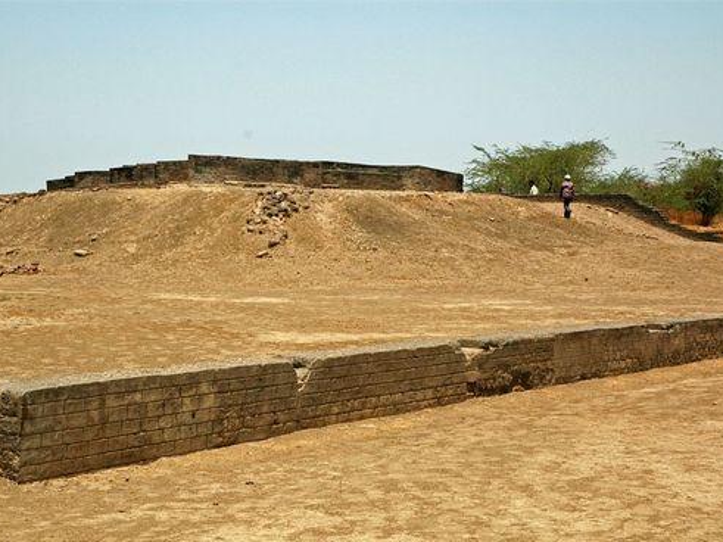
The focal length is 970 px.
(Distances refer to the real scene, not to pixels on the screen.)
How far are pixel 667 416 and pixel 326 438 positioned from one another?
9.22 feet

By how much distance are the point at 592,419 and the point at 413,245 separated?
642 inches

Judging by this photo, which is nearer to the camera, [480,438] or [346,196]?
[480,438]

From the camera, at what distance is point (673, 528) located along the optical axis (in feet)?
15.3

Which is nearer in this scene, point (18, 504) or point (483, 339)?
point (18, 504)

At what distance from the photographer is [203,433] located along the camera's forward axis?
6.23 m

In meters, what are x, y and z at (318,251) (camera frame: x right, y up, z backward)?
(-0.99, 0.46, -22.48)

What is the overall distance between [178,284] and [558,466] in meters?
15.0

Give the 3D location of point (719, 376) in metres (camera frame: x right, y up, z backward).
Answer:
(3.63, -1.07, -10.00)

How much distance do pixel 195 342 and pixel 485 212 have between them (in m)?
18.2

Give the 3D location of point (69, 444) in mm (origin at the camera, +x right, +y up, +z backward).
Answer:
(-1651, -980, -5468)

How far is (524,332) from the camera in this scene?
9.31 metres

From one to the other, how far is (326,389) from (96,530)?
9.04ft

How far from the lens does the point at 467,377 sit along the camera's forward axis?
835 centimetres

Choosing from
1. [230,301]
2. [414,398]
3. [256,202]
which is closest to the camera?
[414,398]

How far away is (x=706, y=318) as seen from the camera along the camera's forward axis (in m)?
11.5

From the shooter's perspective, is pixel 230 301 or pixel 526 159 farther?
pixel 526 159

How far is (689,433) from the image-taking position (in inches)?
275

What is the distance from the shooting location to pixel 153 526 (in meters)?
4.62

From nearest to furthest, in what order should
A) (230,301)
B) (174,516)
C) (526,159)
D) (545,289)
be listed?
(174,516) → (230,301) → (545,289) → (526,159)

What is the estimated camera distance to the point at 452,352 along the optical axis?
824 centimetres

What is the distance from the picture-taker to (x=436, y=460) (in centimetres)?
609

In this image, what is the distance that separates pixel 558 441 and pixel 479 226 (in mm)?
20262
